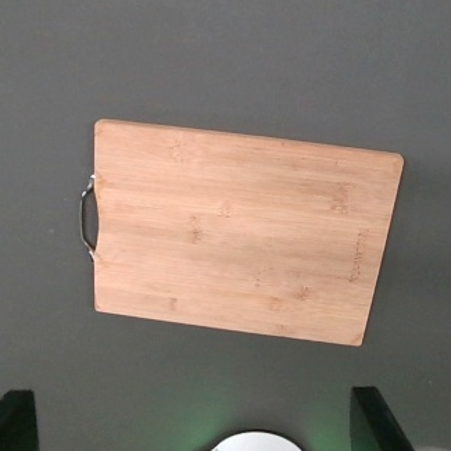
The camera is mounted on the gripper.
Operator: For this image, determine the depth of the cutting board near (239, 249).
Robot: 61.8cm
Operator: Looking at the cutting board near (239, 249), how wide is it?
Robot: 32.6cm
